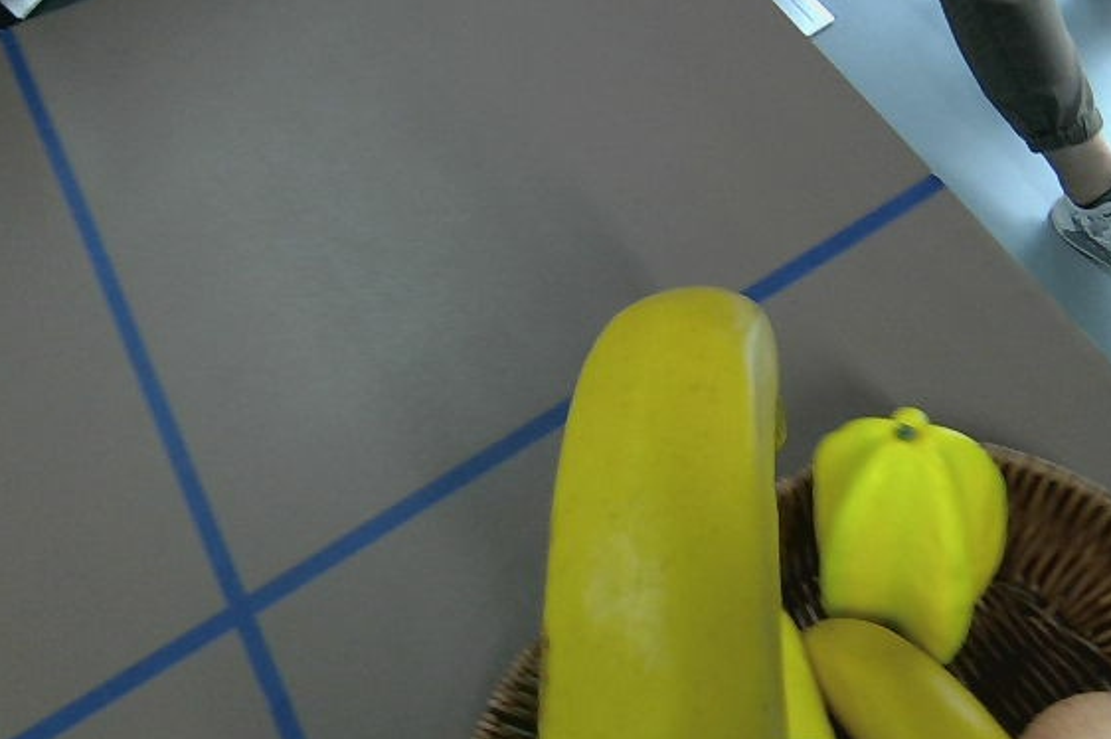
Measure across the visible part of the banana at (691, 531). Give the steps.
Actual span: about 3.4 cm
Edges: (552, 531), (775, 531)
Span in pixels = 775 - 552 = 223 px
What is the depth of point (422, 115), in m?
0.54
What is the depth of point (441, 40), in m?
0.56
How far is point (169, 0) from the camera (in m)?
0.61
